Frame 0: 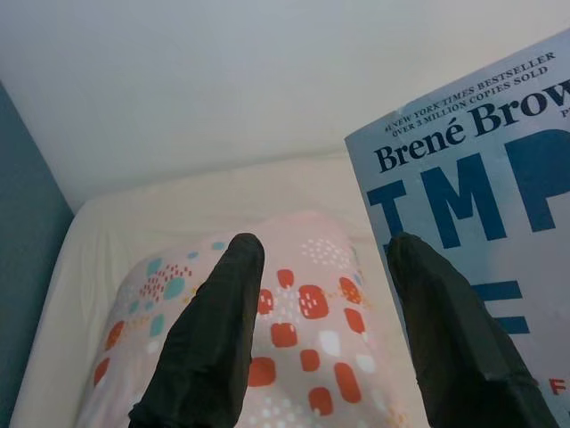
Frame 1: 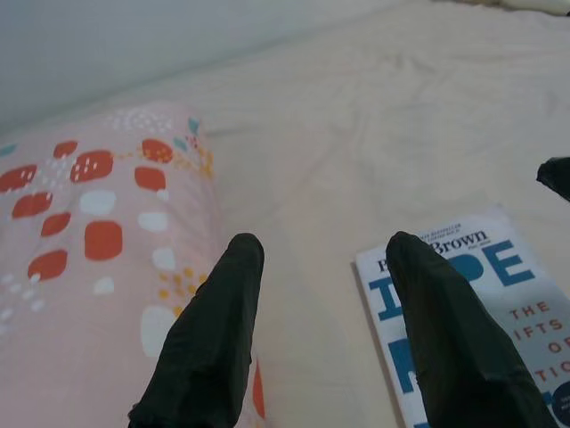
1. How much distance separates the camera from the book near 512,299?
0.288 metres.
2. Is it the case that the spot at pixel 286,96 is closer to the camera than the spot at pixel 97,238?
No.
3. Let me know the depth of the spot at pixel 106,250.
0.234 metres.
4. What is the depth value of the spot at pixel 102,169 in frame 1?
0.299 metres.
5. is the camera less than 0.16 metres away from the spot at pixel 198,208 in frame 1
No.
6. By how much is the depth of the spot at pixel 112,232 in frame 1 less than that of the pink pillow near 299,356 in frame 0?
0.095 metres.
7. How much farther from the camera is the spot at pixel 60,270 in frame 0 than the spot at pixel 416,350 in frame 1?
0.562 metres.
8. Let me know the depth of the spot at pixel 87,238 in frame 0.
0.712 metres.
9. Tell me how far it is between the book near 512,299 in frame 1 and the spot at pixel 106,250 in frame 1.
0.305 metres.
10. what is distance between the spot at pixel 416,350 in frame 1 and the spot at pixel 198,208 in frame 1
0.256 metres.
